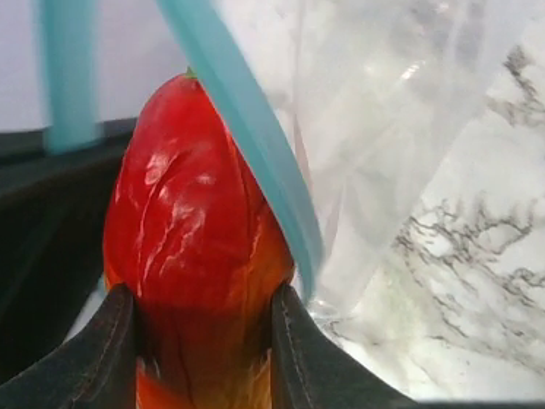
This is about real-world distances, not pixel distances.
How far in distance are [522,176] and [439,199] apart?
0.170ft

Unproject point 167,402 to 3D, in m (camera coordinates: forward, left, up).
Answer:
(0.136, 0.026, -0.048)

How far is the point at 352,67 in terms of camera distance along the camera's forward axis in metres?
0.392

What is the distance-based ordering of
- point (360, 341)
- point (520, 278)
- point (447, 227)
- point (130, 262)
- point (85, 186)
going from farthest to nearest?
point (360, 341) → point (447, 227) → point (520, 278) → point (85, 186) → point (130, 262)

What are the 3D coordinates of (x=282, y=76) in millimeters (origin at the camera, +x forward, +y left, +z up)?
(462, -7, 101)

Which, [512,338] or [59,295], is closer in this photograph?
[59,295]

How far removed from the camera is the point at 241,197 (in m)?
0.124

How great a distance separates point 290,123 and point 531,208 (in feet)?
0.701

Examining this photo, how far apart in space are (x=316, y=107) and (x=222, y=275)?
1.036 ft

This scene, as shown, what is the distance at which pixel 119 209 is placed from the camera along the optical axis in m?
0.131

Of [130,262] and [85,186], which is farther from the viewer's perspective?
[85,186]

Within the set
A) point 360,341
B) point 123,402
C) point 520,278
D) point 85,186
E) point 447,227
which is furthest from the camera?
point 360,341

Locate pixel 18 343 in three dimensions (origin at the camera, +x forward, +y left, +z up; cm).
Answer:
(15.3, 7.0, -3.9)

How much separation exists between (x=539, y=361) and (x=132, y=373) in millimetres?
227

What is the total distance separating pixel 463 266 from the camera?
313mm

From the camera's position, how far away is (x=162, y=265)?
124mm

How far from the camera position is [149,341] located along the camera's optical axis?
5.15 inches

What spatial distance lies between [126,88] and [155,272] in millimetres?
521

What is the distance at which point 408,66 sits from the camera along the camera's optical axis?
349 millimetres

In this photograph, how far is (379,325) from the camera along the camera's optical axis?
0.368 m

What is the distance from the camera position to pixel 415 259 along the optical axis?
0.342 m

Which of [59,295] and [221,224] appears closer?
[221,224]
